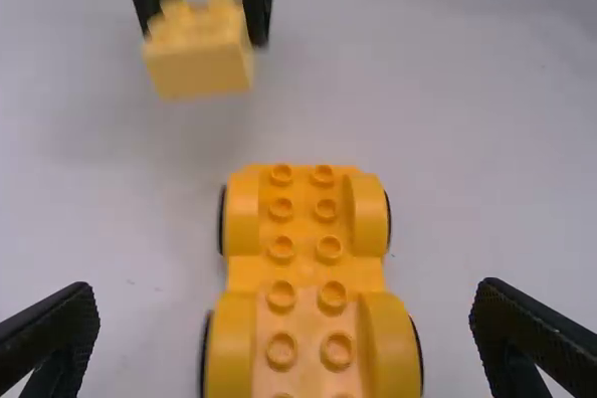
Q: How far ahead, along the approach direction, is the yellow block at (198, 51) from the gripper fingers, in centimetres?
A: 6 centimetres
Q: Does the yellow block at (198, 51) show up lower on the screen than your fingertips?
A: no
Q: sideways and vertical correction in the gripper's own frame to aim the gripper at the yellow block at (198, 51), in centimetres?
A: left: 3 centimetres; up: 5 centimetres
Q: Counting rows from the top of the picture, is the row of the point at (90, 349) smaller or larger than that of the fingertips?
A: larger
